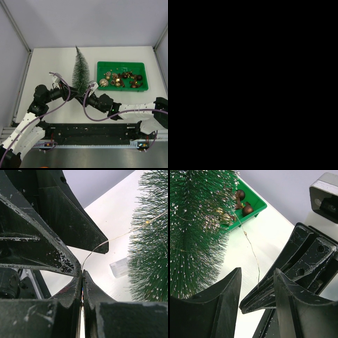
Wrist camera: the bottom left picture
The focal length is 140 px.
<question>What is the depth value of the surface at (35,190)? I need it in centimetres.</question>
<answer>About 14.0 cm</answer>
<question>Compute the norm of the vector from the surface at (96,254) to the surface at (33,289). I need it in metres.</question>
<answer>About 0.227 m</answer>
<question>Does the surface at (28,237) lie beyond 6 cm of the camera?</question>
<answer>Yep</answer>
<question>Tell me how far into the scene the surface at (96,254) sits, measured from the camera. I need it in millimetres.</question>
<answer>About 422 mm</answer>
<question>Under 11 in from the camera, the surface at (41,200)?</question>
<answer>Yep</answer>
